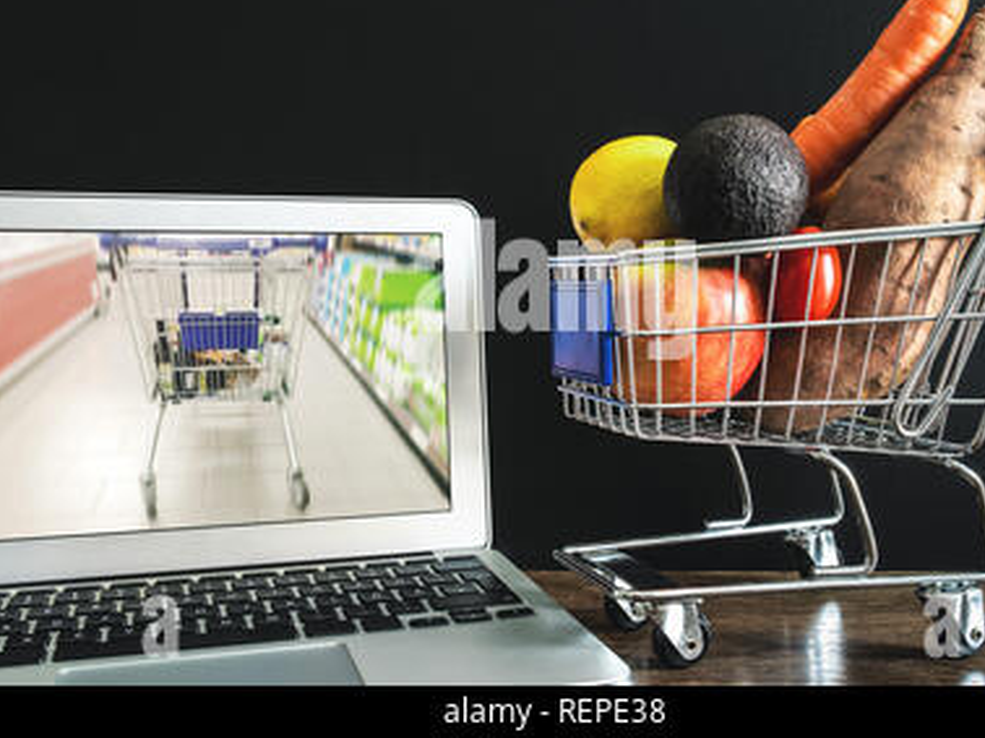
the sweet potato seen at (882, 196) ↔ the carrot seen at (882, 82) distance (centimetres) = 7
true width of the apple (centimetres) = 8
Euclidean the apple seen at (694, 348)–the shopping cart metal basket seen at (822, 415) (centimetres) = 9
